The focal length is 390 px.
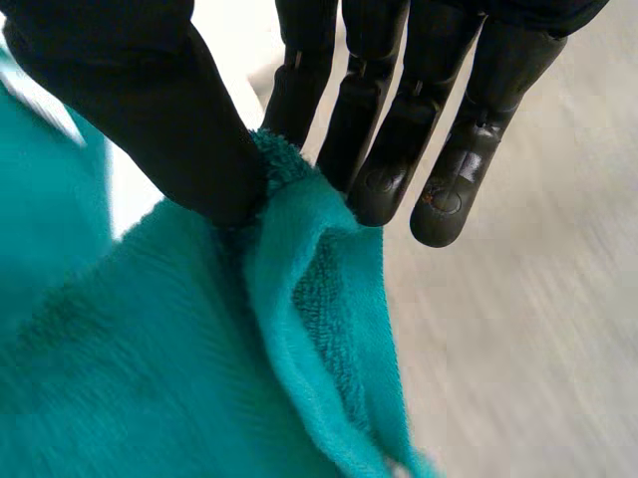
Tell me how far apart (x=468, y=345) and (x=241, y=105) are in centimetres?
60.9

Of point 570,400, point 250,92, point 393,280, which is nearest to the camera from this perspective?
point 570,400

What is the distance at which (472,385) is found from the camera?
562 millimetres

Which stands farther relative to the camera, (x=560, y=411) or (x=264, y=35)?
(x=264, y=35)

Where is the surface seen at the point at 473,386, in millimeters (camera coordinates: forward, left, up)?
(562, -227, -218)

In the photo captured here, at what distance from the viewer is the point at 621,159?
555 mm

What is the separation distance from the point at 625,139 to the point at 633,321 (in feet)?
0.845

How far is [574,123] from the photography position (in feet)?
1.945

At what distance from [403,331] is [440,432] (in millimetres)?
152

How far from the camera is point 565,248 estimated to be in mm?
557

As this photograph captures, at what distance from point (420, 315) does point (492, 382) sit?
0.137m

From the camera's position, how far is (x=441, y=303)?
0.609m

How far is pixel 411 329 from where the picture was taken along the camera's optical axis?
0.618 meters

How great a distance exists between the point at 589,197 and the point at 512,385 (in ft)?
0.954

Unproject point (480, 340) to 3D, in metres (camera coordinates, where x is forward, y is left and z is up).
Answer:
(0.572, -0.242, -0.153)

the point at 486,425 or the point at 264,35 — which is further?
the point at 264,35

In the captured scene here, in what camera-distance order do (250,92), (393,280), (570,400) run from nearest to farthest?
1. (570,400)
2. (393,280)
3. (250,92)

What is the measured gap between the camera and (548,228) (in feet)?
1.877

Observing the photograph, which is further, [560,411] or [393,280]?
[393,280]

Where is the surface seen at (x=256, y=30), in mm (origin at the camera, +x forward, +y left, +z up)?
(884, 133, 466)

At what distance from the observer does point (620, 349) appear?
0.503m

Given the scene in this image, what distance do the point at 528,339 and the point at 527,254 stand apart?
12.2 centimetres

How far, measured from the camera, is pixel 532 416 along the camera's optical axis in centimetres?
52.3
